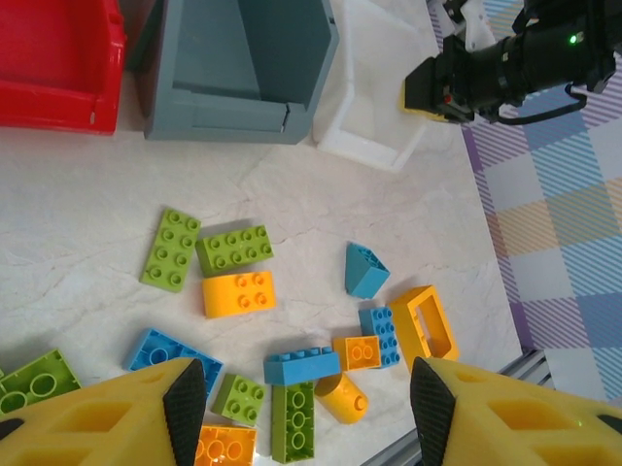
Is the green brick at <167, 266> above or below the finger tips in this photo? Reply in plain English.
In the photo, the green brick at <167, 266> is above the finger tips.
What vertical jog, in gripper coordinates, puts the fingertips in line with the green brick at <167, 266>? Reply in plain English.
It's 8.3 centimetres down.
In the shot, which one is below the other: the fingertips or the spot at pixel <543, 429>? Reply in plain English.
In the shot, the spot at pixel <543, 429> is below the fingertips.
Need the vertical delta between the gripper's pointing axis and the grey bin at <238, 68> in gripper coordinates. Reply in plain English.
5.4 centimetres up in the wrist view.
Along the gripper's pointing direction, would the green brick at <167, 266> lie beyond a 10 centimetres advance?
Yes.
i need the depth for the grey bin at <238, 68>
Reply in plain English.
About 40.1 centimetres from the camera.
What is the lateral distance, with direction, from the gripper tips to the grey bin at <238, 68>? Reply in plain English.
My estimate is 7.0 centimetres to the left.
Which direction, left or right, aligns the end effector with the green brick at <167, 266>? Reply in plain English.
Left.
